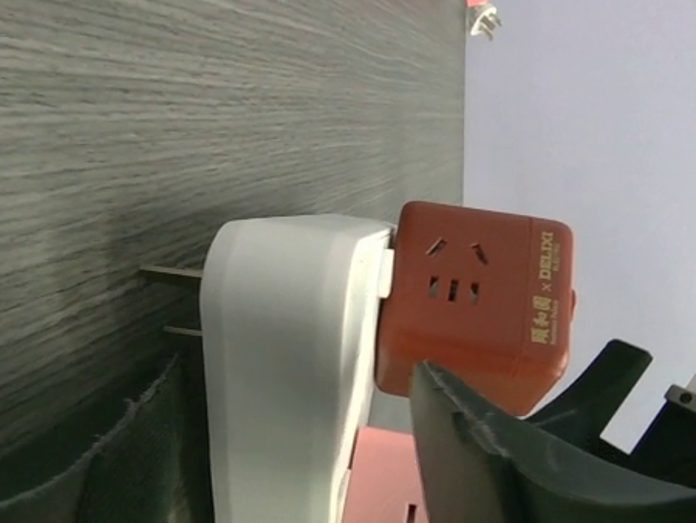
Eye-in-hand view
Euclidean distance, fingertips → the socket at column 277, row 432? Give it in cm. Tell me briefly. Answer: Close to 2.0 centimeters.
